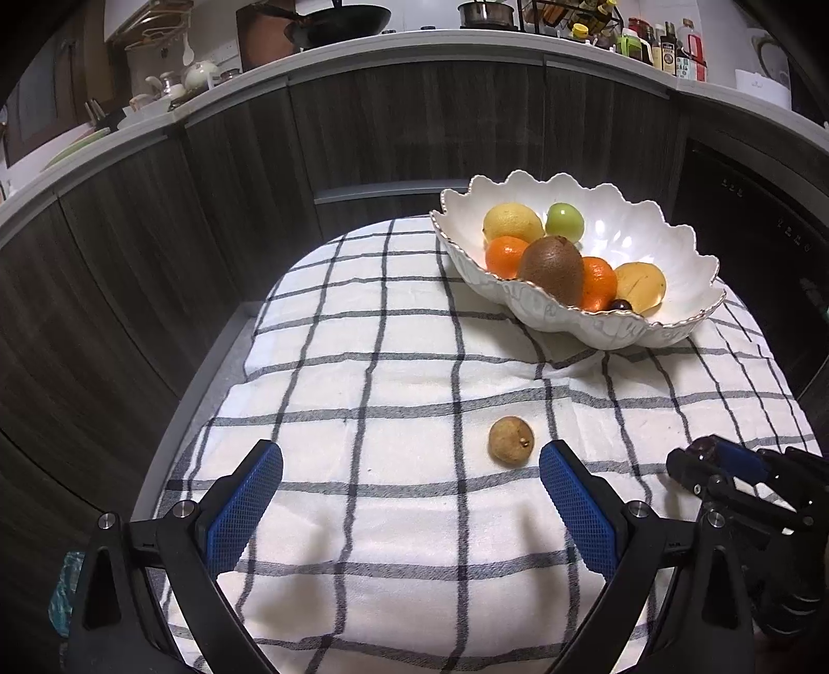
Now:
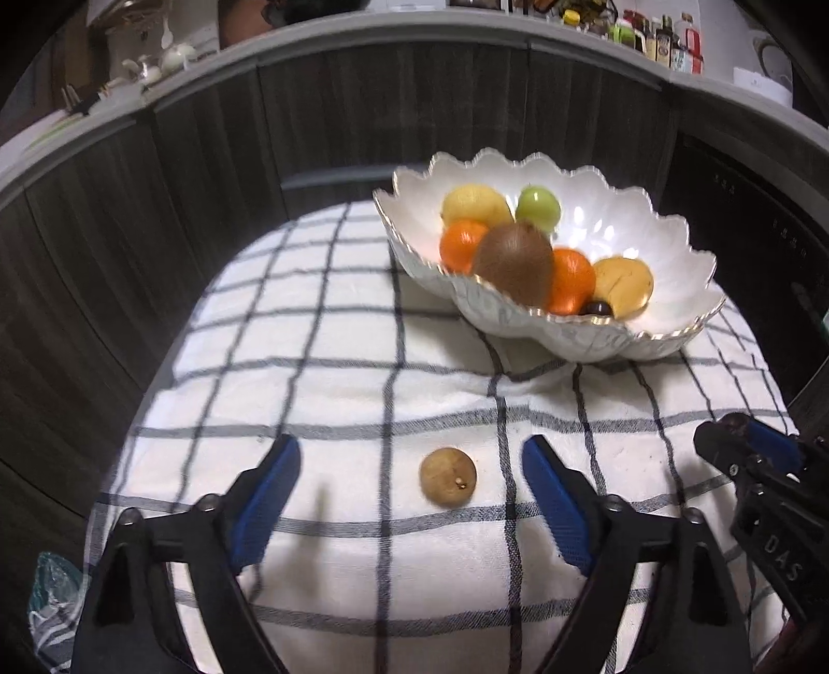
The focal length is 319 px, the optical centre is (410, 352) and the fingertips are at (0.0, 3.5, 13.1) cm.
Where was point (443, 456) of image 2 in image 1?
[509, 422]
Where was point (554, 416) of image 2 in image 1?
[589, 395]
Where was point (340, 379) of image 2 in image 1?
[410, 369]
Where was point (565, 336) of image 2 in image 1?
[595, 328]
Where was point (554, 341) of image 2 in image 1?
[586, 333]
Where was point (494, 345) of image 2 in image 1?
[537, 339]
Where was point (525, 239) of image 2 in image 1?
[561, 250]
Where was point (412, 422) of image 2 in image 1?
[478, 400]
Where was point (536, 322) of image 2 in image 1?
[573, 317]
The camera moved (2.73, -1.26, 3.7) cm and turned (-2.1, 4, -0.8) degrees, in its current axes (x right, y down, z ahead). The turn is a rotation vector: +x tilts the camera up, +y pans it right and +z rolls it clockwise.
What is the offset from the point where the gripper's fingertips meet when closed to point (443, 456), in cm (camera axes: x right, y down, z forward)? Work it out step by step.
Match in image 1: (509, 422)
Lens distortion: small
Without the rotation = (509, 422) rotated by (2.1, -4, 0.8) degrees = (484, 410)
Shift in y = 410 - 456 = -46 px
Pixels from centre = 410 - 352 = 58 px
Depth = (focal length * move down - pixels from centre * move ahead) / shift = (319 * (-1.26) - 58 * 3.7) / (-46) = (-401.94 - 214.6) / (-46) = -616.54 / (-46) = 13.4 cm
Right of the camera ≈ 1.4 cm
Down from the camera ≈ 4.6 cm
Offset = (right, down, depth) - fingertips = (1.4, 4.6, 13.4) - (0.0, 3.5, 13.1) = (1.4, 1.1, 0.3) cm
If I closed now, would that point be between the fingertips? maybe
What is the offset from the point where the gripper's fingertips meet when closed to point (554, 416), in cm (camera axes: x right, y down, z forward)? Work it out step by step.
Match in image 1: (589, 395)
Lens distortion: large, but it mostly cancels out here
Without the rotation = (589, 395) rotated by (2.1, -4, 0.8) degrees = (560, 384)
Shift in y = 384 - 416 = -32 px
Pixels from centre = 384 - 352 = 32 px
Depth = (focal length * move down - pixels from centre * move ahead) / shift = (319 * (-1.26) - 32 * 3.7) / (-32) = (-401.94 - 118.4) / (-32) = -520.34 / (-32) = 16.3 cm
Right of the camera ≈ 8.0 cm
Down from the camera ≈ 3.6 cm
Offset = (right, down, depth) - fingertips = (8.0, 3.6, 16.3) - (0.0, 3.5, 13.1) = (8.0, 0.1, 3.2) cm
If I closed now, would that point be between the fingertips? no
